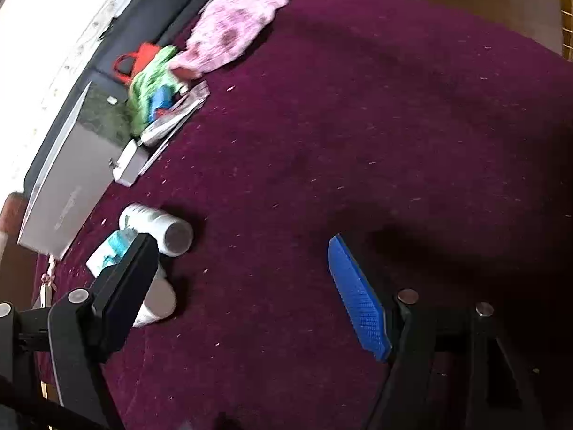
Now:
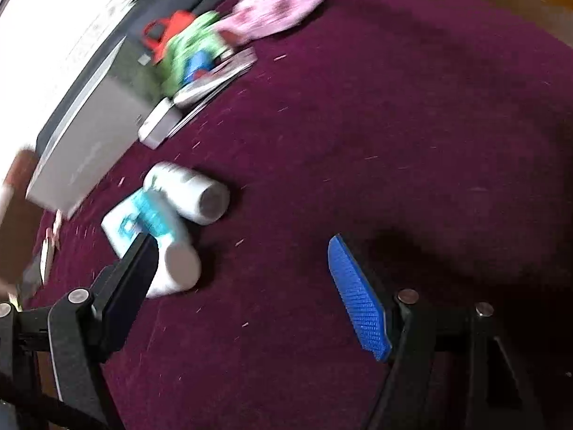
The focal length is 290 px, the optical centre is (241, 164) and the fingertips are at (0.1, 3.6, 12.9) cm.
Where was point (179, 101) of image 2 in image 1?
[145, 140]
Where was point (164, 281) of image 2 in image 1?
[145, 313]
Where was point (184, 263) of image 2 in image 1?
[160, 295]
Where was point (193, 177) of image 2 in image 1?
[158, 216]
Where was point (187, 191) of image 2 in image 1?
[155, 229]
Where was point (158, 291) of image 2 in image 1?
[141, 321]
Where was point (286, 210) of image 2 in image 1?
[242, 239]
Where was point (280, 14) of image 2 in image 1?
[227, 45]
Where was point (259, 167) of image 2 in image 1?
[214, 201]
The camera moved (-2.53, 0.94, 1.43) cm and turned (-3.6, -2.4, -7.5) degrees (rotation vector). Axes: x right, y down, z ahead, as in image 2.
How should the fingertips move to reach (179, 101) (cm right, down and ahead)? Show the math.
Same point in image 1: (145, 140)
Lens distortion: too large to triangulate
Depth by eye ~ 33.2 cm
Right of the camera ~ -7.4 cm
Down from the camera ~ -7.5 cm
Offset = (right, down, depth) - fingertips = (-7.4, -7.5, 33.2) - (0.1, 3.6, 12.9) = (-7.5, -11.1, 20.3) cm
If I closed now, would that point be between the fingertips? no
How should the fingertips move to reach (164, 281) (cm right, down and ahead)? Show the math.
Same point in image 1: (145, 313)
Lens distortion: too large to triangulate
Depth by eye ~ 17.5 cm
Right of the camera ~ -5.1 cm
Down from the camera ~ 7.7 cm
Offset = (right, down, depth) - fingertips = (-5.1, 7.7, 17.5) - (0.1, 3.6, 12.9) = (-5.2, 4.1, 4.6) cm
If I closed now, would that point be between the fingertips? no
